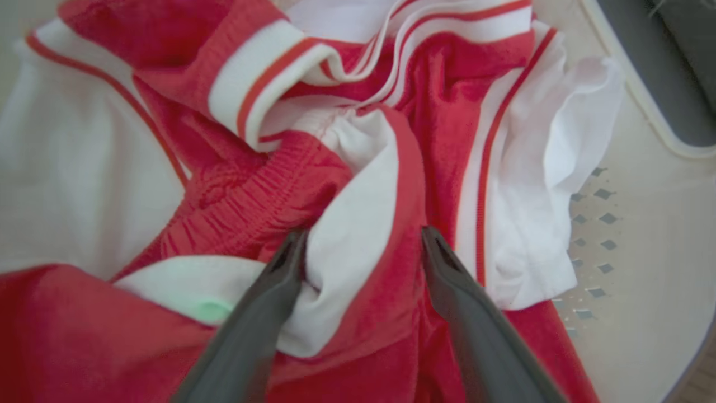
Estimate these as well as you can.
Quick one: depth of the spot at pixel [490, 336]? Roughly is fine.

Around 6 cm

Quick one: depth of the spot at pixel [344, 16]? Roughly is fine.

Around 14 cm

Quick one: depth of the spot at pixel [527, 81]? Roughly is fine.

Around 13 cm

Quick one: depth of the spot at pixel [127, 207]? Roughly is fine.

Around 14 cm

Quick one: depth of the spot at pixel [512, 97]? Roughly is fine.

Around 13 cm

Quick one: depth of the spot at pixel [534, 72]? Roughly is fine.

Around 13 cm

